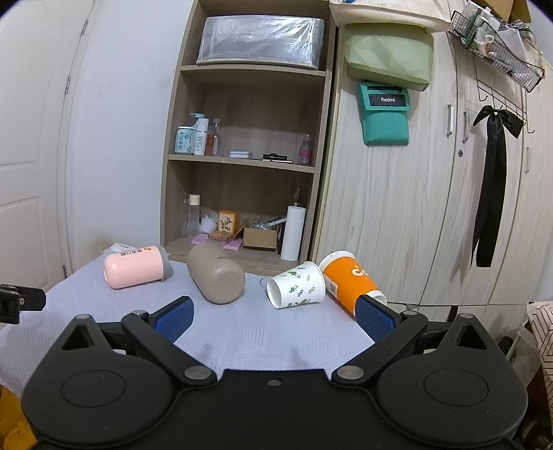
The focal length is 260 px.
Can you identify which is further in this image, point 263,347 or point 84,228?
point 84,228

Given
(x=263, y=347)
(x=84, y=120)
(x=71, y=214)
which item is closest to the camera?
(x=263, y=347)

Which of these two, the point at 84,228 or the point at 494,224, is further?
the point at 84,228

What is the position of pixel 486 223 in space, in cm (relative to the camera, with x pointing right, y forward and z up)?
(59.9, 54.3, 4.6)

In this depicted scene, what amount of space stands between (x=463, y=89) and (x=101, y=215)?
169.9 centimetres

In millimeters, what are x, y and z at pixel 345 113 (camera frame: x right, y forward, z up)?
(190, 609, 334)

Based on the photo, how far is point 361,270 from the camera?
1.460 feet

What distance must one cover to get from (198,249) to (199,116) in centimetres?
58.1

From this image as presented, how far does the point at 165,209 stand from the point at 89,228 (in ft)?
2.641

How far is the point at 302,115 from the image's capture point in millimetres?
921

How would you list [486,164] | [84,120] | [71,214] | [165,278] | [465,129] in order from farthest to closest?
[71,214] → [84,120] → [465,129] → [486,164] → [165,278]

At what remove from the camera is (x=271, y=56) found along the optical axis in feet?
2.032

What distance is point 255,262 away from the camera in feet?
2.666

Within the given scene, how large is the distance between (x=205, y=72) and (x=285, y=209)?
60.5 centimetres

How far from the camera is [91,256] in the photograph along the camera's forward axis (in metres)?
1.248

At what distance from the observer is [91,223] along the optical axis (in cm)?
118.9

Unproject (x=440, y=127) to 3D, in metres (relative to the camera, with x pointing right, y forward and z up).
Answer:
(0.485, 0.585, 0.327)

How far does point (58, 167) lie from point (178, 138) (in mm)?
922

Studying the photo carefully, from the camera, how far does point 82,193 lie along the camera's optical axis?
1.140m

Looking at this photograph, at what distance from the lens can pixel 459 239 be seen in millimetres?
670

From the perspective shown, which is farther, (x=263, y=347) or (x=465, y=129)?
(x=465, y=129)

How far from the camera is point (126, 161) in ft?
3.588

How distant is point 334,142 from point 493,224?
0.516 m
